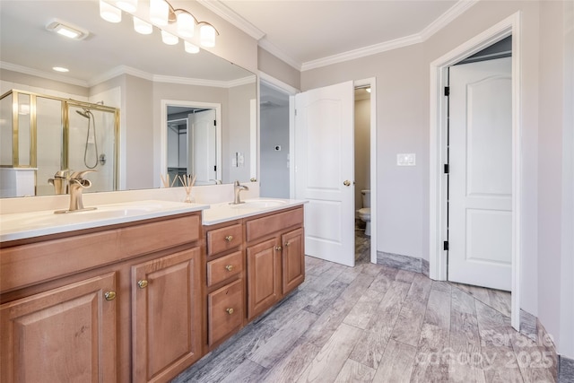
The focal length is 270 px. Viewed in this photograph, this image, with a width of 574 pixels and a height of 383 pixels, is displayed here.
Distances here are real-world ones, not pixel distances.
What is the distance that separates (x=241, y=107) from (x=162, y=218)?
4.86ft

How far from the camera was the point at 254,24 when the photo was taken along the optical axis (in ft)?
7.68

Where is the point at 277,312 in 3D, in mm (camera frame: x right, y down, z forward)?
(-68, 871, 1964)

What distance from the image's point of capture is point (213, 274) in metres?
1.44

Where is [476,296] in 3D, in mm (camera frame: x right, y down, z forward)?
(1545, 855, 2225)

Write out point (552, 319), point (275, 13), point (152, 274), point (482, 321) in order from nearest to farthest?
point (152, 274)
point (552, 319)
point (482, 321)
point (275, 13)

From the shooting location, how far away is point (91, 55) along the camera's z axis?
4.88 feet

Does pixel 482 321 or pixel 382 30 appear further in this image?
pixel 382 30

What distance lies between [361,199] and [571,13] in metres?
3.62

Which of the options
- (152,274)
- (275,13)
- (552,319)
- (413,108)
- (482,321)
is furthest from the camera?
(413,108)

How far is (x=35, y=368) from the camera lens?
835 millimetres

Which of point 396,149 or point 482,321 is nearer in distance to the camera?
point 482,321

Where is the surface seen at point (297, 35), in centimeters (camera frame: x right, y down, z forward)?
(10, -147, 258)

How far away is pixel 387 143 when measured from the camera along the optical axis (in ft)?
9.30

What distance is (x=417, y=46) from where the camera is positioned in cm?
265

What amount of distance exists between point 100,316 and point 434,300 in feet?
7.28

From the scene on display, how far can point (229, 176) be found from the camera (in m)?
2.30

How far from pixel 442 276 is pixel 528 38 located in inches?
75.8

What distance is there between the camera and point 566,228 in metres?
1.31

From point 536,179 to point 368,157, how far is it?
3.17m

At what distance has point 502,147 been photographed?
2.27m

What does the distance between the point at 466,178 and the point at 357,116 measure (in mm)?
2552
